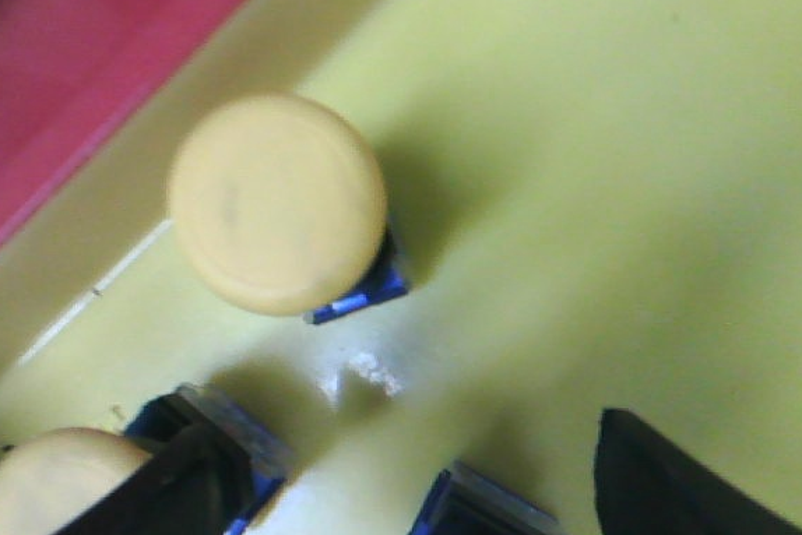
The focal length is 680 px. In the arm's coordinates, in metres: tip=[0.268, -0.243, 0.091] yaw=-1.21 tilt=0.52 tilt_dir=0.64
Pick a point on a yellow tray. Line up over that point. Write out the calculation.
Yellow tray: pixel (615, 145)
Going straight down, the gripper lands at: (453, 436)
Offset right in the picture ≈ 0.049 m
Offset up in the picture ≈ 0.079 m
Picture right, in the arm's axes = (cos(yaw), sin(yaw)) = (cos(-1.21), sin(-1.21)) = (0.353, -0.936)
Picture up, in the arm's axes = (-sin(yaw), cos(yaw)) = (0.936, 0.353)
Move = offset right · picture right + offset up · picture up = 0.049 · (0.353, -0.936) + 0.079 · (0.936, 0.353) = (0.091, -0.018) m
Goal = tip + move = (0.268, -0.243) + (0.091, -0.018) = (0.359, -0.261) m
Distance to move = √(0.091² + (-0.018)²) = 0.093 m
Lined up already (within 0.02 m)? 0.093 ≥ 0.02, so no
